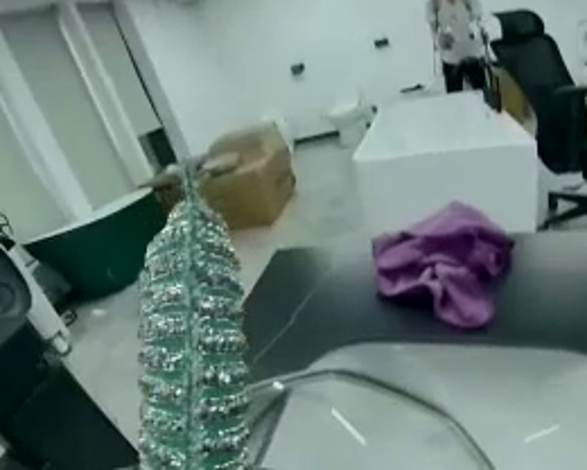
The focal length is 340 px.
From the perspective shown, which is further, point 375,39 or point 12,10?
point 375,39

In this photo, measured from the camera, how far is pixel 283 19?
449.4 centimetres

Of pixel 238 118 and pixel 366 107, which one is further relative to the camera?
pixel 238 118

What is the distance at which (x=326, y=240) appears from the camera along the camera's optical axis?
2344mm

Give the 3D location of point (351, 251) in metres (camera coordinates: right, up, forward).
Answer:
(0.077, -0.022, 0.476)

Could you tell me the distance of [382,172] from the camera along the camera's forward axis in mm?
1580

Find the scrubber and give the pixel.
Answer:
(193,371)

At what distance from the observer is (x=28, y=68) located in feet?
7.765

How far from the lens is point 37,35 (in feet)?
8.134

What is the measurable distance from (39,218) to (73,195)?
366 millimetres

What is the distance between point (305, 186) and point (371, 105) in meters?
1.923

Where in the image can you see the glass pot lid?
[430, 439]

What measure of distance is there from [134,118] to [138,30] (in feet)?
3.648

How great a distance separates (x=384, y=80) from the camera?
456.7 cm

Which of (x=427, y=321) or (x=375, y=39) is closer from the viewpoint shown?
(x=427, y=321)

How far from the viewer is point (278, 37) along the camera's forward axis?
463.5 centimetres

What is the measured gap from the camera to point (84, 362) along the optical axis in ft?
5.281

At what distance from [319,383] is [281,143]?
9.838 ft

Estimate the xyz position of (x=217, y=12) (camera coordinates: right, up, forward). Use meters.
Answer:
(-0.888, 3.235, 4.582)
